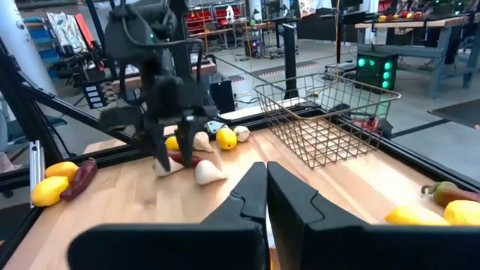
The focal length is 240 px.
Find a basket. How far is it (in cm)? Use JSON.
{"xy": [337, 128], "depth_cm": 64.7}
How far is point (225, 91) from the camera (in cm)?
257.1
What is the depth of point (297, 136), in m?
0.637
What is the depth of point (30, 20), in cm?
433.0
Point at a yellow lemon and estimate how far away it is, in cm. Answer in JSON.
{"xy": [226, 134], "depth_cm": 61.2}
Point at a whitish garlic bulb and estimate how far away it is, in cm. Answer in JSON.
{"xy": [208, 173], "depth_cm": 49.1}
